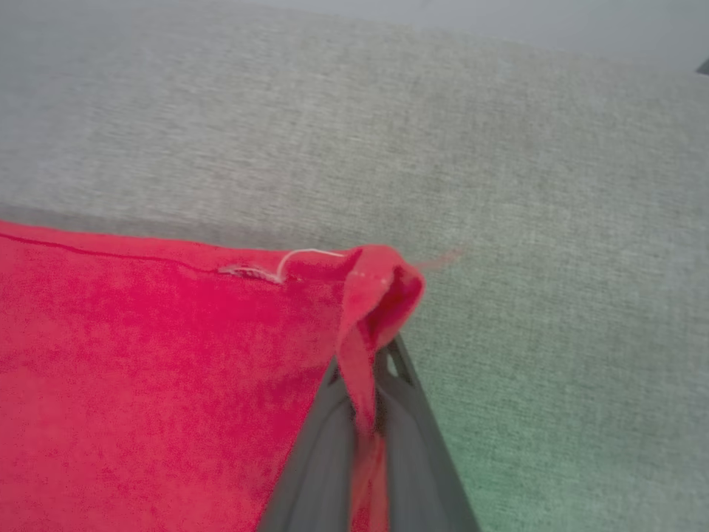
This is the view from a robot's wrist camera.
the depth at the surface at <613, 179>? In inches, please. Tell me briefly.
The surface at <613, 179> appears at a camera distance of 6.0 in.
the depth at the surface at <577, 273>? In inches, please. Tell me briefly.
The surface at <577, 273> appears at a camera distance of 5.6 in.
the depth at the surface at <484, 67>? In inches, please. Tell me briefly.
The surface at <484, 67> appears at a camera distance of 6.7 in.
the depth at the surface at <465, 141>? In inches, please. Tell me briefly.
The surface at <465, 141> appears at a camera distance of 6.3 in.
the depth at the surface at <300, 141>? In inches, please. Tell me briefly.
The surface at <300, 141> appears at a camera distance of 6.4 in.
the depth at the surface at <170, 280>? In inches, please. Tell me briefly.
The surface at <170, 280> appears at a camera distance of 5.2 in.
